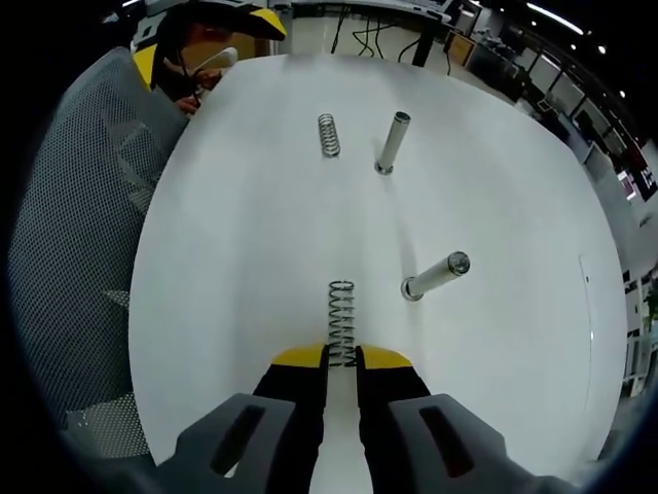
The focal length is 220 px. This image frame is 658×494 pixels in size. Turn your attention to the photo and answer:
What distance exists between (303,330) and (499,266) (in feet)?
0.569

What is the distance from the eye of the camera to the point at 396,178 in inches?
7.01

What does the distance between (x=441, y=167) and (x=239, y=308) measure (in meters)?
0.219

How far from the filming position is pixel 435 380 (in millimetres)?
119

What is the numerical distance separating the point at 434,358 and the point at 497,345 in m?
0.065

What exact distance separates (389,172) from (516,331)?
18.7 cm

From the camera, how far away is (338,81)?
244 millimetres

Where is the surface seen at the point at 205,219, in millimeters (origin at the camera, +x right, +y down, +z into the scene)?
(-104, -24, 148)

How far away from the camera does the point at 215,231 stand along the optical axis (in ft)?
0.475

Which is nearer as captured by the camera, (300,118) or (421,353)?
(421,353)

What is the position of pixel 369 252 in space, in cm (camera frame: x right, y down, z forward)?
(2.2, 0.1, 15.0)

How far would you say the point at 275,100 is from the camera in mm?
214

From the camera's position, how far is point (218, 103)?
0.693 feet

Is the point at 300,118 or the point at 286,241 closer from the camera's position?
the point at 286,241

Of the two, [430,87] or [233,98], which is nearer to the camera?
[233,98]

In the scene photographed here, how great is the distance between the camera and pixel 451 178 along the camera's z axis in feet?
0.617

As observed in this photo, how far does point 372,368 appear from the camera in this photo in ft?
0.273
